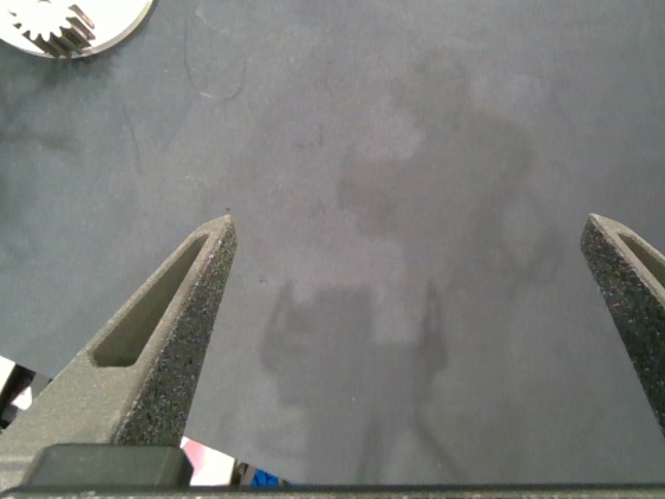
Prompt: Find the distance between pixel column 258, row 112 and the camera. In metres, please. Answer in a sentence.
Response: In this image, the depth of pixel column 258, row 112 is roughly 0.337 m.

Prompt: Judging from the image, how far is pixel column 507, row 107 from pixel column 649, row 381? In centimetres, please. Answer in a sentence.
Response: The actual distance between pixel column 507, row 107 and pixel column 649, row 381 is close to 28.8 cm.

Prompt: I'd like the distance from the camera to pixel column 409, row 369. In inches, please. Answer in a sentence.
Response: The depth of pixel column 409, row 369 is 12.8 in.

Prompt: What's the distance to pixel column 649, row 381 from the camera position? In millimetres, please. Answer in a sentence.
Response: The z-distance from the camera to pixel column 649, row 381 is 91 mm.

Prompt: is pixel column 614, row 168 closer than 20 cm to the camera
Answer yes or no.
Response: No.

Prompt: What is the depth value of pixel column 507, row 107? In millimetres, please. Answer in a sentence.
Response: Pixel column 507, row 107 appears at a camera distance of 335 mm.

